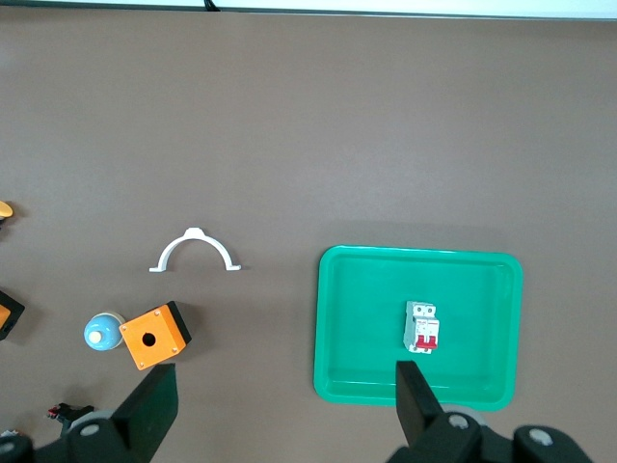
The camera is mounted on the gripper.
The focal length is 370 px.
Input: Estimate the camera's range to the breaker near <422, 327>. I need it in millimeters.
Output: Roughly 574 mm.
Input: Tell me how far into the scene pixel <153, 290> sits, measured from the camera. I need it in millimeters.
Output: Roughly 642 mm from the viewpoint.
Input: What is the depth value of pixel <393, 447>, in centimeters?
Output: The depth is 64.7 cm.
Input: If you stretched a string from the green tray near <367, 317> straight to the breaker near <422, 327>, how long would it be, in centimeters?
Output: Approximately 10.0 cm.
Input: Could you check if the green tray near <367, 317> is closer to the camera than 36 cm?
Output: No
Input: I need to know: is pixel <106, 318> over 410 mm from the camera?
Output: Yes
